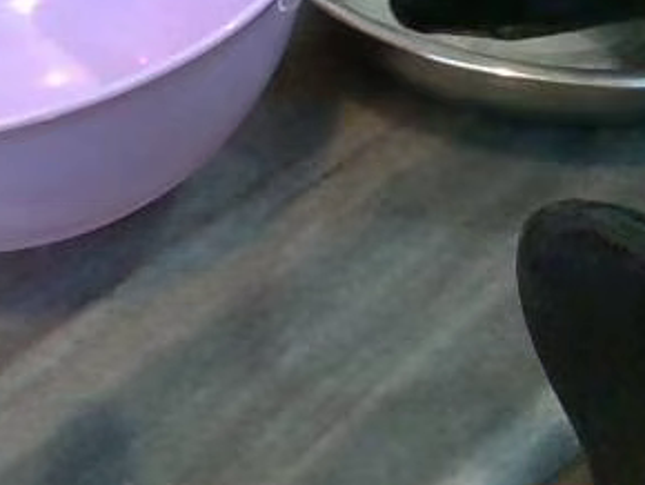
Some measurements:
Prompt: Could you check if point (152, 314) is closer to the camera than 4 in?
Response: No.

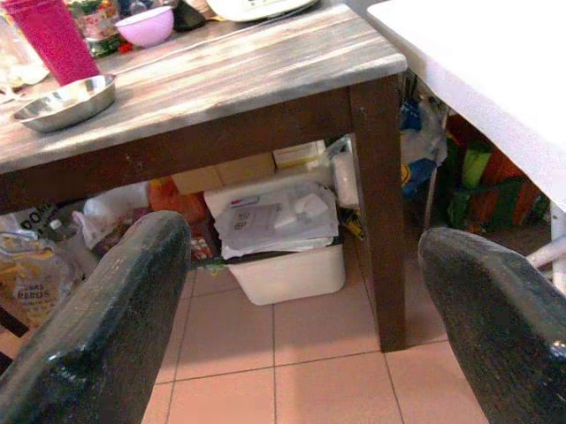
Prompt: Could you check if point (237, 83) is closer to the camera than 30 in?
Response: Yes.

